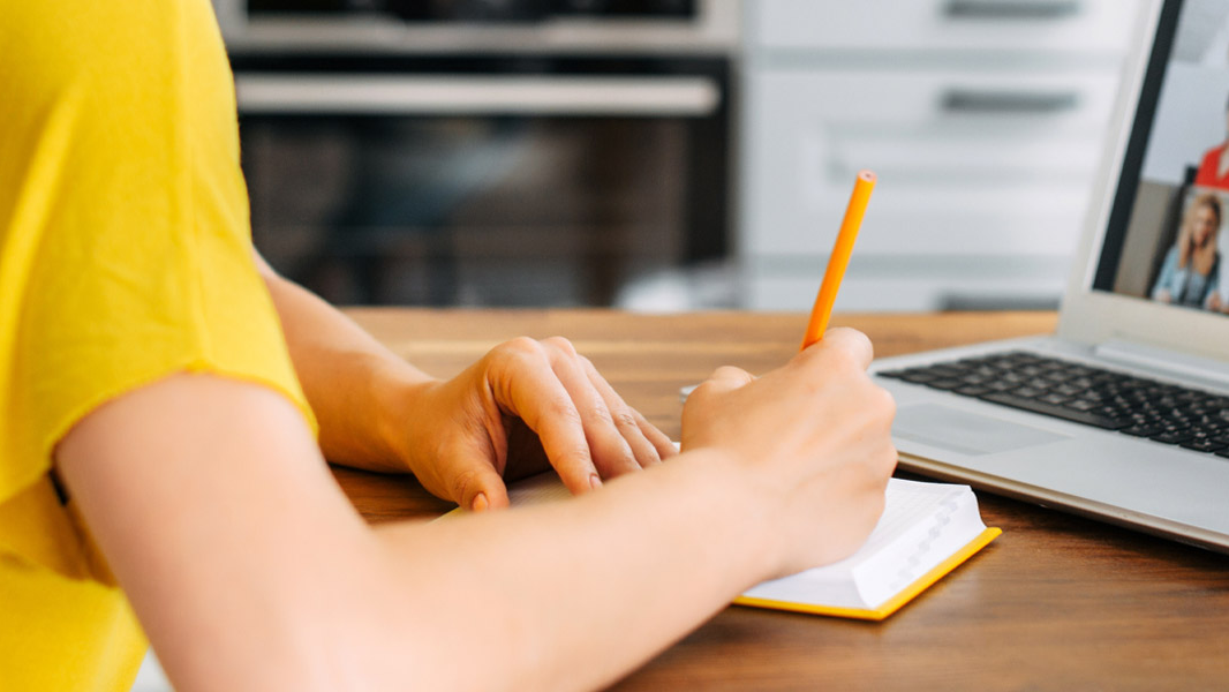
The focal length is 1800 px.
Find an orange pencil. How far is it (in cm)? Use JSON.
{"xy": [841, 258], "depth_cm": 80.3}
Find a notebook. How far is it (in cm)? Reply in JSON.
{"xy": [875, 565], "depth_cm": 74.9}
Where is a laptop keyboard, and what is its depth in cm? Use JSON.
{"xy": [1215, 420], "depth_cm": 98.9}
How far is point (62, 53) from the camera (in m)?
0.637
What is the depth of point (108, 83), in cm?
63.0
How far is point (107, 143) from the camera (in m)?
0.624
